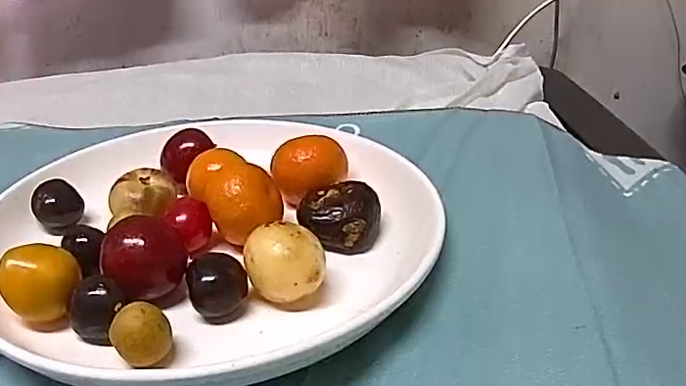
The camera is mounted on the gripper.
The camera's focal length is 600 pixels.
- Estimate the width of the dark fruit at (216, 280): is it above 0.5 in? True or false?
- True.
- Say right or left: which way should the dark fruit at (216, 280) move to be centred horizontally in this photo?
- Right.
